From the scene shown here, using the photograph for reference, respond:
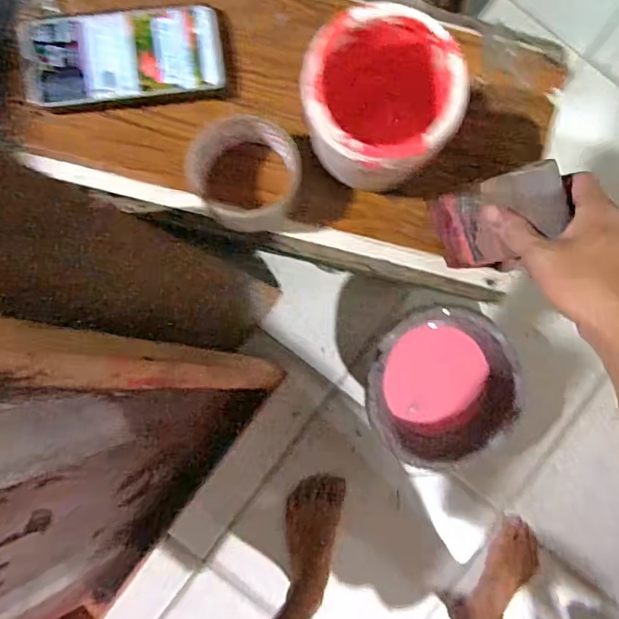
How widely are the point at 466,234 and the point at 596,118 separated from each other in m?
0.77

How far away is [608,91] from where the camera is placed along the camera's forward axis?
947 mm

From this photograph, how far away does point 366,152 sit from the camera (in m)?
0.33

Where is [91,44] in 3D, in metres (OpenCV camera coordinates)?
(-0.181, -0.222, 0.453)

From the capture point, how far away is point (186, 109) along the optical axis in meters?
0.51

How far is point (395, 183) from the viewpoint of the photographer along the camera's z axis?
0.45 metres

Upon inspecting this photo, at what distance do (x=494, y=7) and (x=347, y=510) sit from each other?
1.00m

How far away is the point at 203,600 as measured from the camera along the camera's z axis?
1.10 meters

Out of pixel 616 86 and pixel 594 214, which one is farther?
pixel 616 86

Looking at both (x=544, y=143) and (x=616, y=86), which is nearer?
(x=544, y=143)

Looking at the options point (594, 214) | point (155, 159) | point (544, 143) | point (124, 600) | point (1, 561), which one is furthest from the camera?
point (124, 600)

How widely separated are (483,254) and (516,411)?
54.3 centimetres

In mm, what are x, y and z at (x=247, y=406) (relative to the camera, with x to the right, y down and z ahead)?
(-110, 176, 1047)

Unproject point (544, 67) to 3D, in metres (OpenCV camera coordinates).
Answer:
(0.205, -0.211, 0.441)

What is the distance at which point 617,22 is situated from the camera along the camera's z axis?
3.382 ft

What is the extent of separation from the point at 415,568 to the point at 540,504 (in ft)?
0.99

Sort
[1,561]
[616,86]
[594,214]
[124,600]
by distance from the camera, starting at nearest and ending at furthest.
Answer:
[594,214], [1,561], [616,86], [124,600]

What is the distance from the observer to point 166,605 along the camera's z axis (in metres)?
1.11

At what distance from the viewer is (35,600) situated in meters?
0.87

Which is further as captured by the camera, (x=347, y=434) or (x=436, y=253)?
(x=347, y=434)

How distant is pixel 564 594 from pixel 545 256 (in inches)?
38.99

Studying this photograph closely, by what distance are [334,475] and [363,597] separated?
8.82 inches

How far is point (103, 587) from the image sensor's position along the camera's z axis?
3.325 ft
